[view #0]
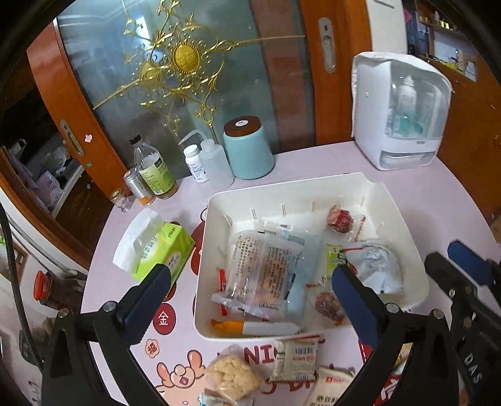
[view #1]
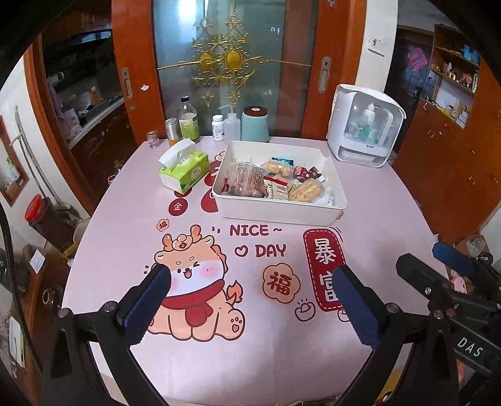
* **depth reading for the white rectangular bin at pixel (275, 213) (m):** 0.448
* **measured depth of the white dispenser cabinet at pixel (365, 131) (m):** 0.578
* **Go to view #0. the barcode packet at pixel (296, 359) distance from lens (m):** 0.206
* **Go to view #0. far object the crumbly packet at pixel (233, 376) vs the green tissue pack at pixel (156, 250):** green tissue pack
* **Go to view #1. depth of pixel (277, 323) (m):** 0.324
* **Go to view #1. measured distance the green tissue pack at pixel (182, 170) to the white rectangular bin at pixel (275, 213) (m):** 0.279
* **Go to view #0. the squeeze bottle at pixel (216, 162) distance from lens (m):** 0.434
